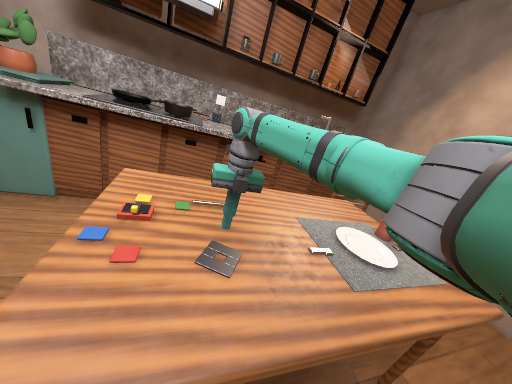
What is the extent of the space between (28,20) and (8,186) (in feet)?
4.19

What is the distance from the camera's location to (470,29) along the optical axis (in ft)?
7.21

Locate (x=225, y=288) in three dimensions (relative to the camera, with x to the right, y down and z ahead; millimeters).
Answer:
(-82, 260, 515)

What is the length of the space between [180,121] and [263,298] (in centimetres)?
153.7

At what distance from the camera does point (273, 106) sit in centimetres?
241.5

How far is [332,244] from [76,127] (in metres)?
2.06

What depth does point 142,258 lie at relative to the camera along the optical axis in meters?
0.53

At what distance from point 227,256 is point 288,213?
1.655ft

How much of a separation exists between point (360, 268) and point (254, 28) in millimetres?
2331

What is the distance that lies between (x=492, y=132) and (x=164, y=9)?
3.61 meters

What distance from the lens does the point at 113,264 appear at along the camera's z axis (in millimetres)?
488

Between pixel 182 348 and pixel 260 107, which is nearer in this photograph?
pixel 182 348

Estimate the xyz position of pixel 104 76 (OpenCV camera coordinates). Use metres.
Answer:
(-1.471, -1.122, 1.857)

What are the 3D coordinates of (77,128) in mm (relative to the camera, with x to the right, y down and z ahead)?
(-1446, -514, 1549)

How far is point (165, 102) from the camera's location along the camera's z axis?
159.7cm

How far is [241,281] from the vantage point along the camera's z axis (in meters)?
0.55

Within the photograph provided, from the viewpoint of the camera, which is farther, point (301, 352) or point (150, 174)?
point (150, 174)

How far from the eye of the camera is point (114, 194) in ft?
2.48

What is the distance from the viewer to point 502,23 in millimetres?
1968

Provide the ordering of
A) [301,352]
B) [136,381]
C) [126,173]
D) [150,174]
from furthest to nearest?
[150,174] > [126,173] > [301,352] > [136,381]

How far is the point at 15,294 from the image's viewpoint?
0.38 m

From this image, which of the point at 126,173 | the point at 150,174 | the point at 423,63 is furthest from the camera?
the point at 423,63

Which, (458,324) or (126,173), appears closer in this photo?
(458,324)
